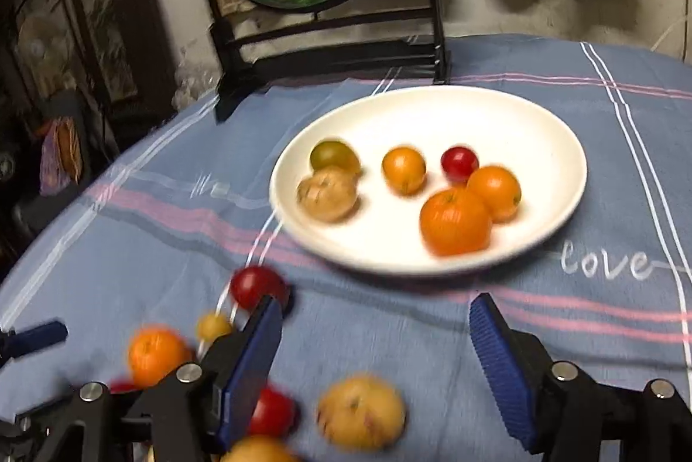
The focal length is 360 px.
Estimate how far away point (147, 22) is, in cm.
118.0
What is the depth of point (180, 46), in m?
1.374
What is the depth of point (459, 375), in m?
0.172
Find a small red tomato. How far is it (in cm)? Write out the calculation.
Location: (458, 163)
Opposite edges: (446, 176), (471, 151)
Span in pixels = sqrt((471 - 446)**2 + (176 - 151)**2) = 35 px
Physical span ~ 2.8 cm
Distance = focal length * physical span / span in pixels = 360 * 2.8 / 35 = 28.8 cm
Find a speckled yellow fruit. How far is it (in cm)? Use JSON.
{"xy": [360, 414], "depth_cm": 14.2}
